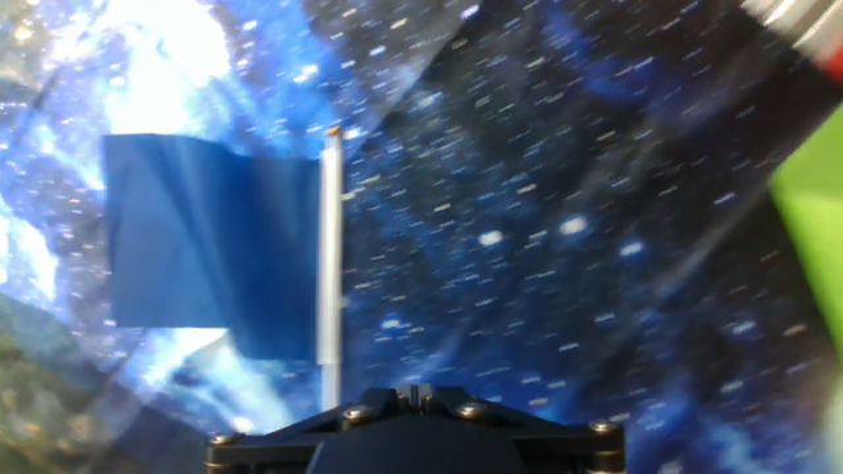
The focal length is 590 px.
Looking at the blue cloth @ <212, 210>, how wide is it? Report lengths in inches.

The blue cloth @ <212, 210>: about 6.0 in.

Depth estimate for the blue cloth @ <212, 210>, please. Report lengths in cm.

Looks like 38.8 cm.

